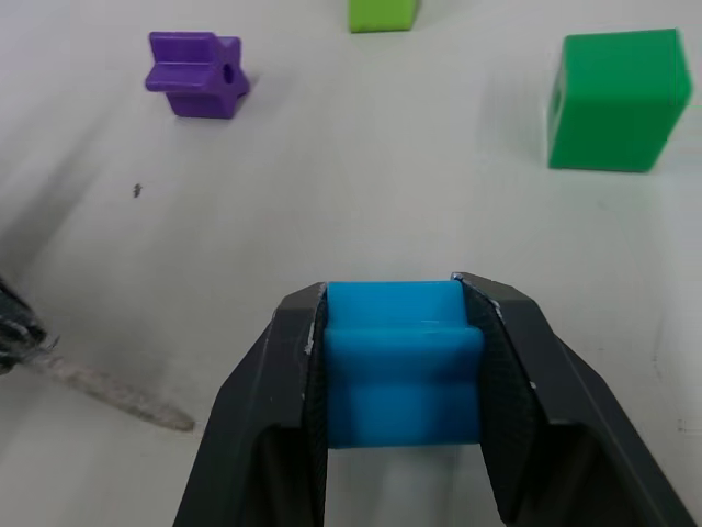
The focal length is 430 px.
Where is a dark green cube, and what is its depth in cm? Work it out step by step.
Location: (613, 99)
Edges: (619, 32), (619, 171)
Span in the image = 171 - 32 = 139 px
Actual span ≈ 4.0 cm
Depth = focal length * actual span / span in the image = 430 * 4.0 / 139 = 12.4 cm
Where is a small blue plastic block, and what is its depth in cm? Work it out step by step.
Location: (403, 363)
Edges: (402, 282), (406, 444)
Span in the image = sqrt((406 - 402)^2 + (444 - 282)^2) = 162 px
Actual span ≈ 3.1 cm
Depth = focal length * actual span / span in the image = 430 * 3.1 / 162 = 8.2 cm
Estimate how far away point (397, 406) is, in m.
0.077
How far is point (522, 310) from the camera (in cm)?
7.2
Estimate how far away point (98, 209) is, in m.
0.169
